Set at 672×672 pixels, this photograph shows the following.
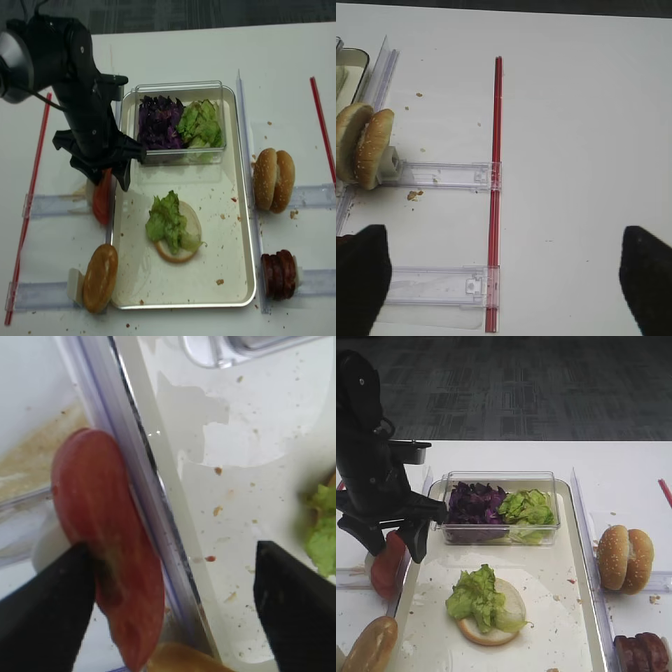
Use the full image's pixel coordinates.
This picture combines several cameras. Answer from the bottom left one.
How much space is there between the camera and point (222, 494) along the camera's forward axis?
7.12 inches

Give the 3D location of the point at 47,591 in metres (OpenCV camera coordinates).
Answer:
(-0.030, 0.021, 0.086)

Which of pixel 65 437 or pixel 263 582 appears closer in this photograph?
pixel 263 582

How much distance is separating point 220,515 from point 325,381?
8.3 centimetres

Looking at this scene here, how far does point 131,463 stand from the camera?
0.17 meters

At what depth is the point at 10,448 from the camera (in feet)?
0.53

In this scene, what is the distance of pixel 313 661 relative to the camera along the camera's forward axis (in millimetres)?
79

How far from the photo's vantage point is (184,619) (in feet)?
0.71

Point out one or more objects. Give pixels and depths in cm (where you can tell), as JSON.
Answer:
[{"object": "clear rack", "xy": [151, 497]}, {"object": "tomato slices", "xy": [112, 568], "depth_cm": 12.2}]

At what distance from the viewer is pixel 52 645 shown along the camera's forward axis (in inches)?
3.37

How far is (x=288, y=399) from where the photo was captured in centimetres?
16.1

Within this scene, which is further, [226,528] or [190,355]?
[226,528]

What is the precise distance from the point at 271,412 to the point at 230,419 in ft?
0.07

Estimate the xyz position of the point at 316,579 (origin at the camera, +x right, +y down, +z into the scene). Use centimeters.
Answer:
(3.9, 2.0, 9.0)

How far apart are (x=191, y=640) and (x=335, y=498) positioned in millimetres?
122

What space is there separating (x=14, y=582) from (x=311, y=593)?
165mm

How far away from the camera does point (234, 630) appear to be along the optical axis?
0.23 meters

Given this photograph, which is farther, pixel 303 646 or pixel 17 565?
pixel 17 565
